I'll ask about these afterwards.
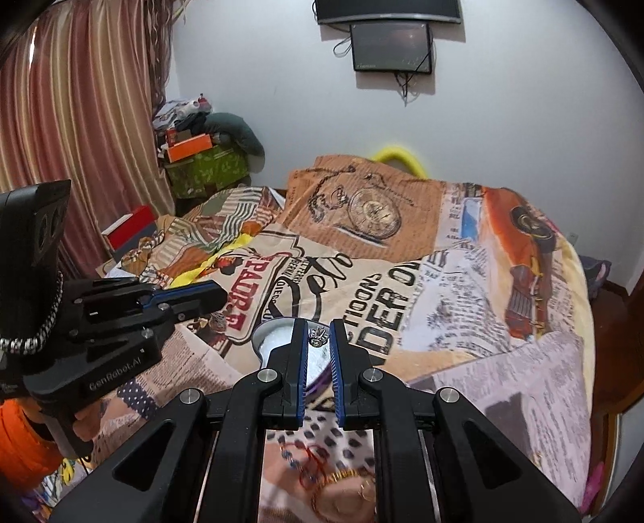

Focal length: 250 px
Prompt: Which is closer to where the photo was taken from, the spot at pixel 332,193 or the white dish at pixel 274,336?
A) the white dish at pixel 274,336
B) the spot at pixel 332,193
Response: A

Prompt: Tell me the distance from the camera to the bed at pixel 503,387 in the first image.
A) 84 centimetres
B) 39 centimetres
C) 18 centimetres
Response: C

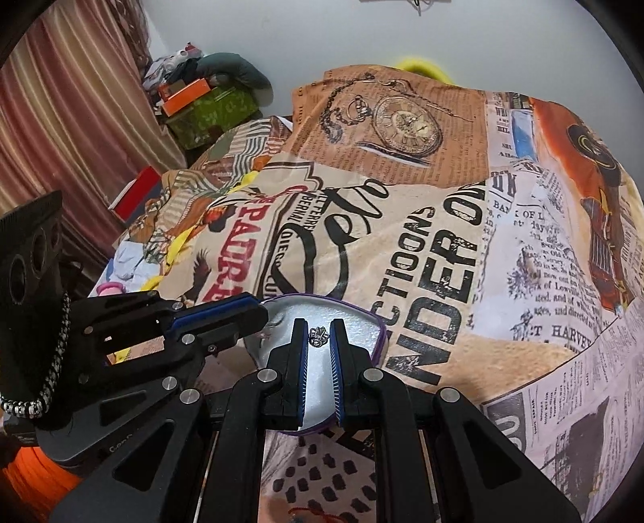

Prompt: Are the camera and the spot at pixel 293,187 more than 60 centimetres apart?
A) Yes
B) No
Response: B

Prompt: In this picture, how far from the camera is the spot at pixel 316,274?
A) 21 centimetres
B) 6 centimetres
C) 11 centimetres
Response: A

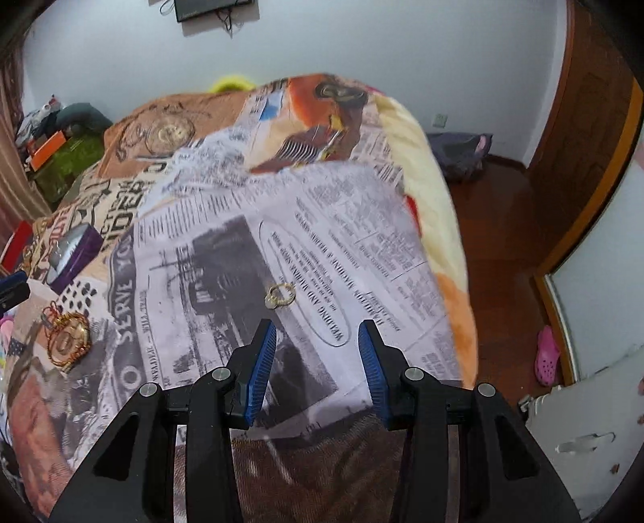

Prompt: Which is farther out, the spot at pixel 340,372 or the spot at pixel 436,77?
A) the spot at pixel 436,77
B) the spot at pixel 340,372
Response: A

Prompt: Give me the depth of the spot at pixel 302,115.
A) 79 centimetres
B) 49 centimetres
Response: B

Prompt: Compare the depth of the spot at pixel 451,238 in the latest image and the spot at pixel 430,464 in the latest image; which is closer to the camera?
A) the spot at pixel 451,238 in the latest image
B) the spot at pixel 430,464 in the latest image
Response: B

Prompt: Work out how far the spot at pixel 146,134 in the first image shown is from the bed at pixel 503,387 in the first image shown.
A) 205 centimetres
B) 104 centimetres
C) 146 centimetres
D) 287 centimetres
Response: A

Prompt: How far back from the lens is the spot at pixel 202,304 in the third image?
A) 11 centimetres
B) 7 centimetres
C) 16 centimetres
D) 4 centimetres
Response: C

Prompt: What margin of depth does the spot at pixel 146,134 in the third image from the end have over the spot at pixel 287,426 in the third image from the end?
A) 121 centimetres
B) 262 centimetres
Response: A

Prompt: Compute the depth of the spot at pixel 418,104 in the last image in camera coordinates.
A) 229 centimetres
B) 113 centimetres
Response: B

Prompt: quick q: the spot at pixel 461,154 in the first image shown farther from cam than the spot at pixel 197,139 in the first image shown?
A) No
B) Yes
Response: A

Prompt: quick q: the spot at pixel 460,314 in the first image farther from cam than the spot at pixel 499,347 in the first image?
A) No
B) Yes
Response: B

